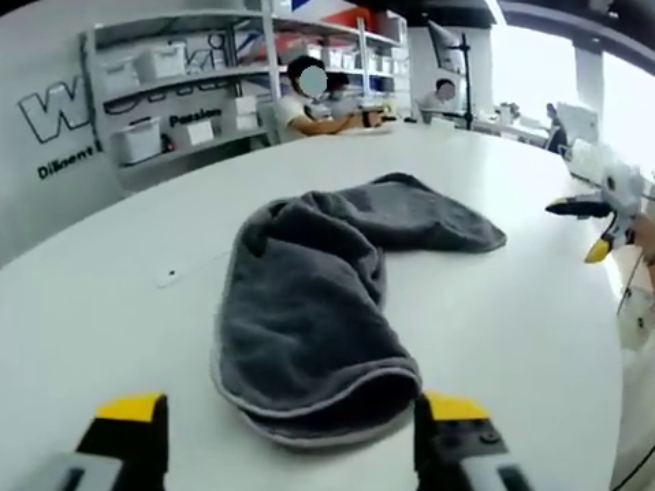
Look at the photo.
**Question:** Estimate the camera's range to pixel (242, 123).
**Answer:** ~229.6 centimetres.

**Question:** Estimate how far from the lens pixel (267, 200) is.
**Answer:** ~62.2 centimetres.

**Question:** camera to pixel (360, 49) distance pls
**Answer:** ~313.9 centimetres.

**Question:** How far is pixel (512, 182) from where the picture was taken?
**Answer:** ~72.4 centimetres.

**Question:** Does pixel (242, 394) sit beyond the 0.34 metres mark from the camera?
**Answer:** No.

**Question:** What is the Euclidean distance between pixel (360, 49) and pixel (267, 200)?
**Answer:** ~358.3 centimetres.

